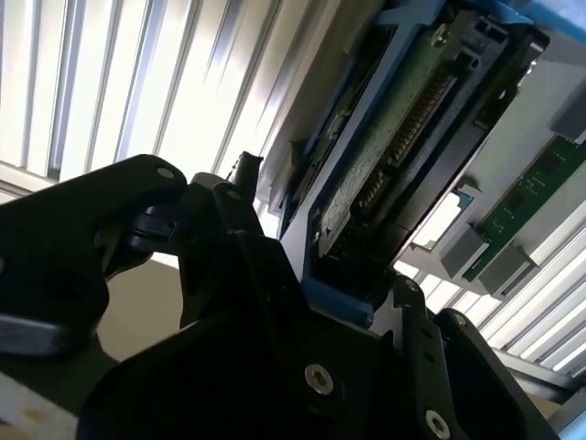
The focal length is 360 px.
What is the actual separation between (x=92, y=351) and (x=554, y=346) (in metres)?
0.39

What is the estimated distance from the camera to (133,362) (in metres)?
0.06

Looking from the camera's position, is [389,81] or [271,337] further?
[389,81]

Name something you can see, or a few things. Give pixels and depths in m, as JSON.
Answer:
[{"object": "disk", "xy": [385, 156], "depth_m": 0.107}]

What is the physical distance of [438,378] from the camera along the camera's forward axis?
80 millimetres

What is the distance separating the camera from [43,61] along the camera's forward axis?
210 mm

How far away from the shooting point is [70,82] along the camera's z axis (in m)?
0.22

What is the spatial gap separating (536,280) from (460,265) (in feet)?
0.30

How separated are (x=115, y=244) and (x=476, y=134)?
0.10 m

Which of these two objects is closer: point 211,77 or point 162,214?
point 162,214

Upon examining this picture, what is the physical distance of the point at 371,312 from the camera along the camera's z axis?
11.4 centimetres

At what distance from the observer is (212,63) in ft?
0.68

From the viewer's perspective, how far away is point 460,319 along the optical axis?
0.11 meters

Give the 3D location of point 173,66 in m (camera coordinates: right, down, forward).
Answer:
(-0.068, -0.088, 0.209)

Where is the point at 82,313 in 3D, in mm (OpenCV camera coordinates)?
(-35, 16, 61)

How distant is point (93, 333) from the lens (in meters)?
0.06

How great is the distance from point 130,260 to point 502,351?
353mm

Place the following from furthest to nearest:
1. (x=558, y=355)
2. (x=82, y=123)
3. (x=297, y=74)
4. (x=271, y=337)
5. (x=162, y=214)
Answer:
(x=558, y=355), (x=82, y=123), (x=297, y=74), (x=162, y=214), (x=271, y=337)
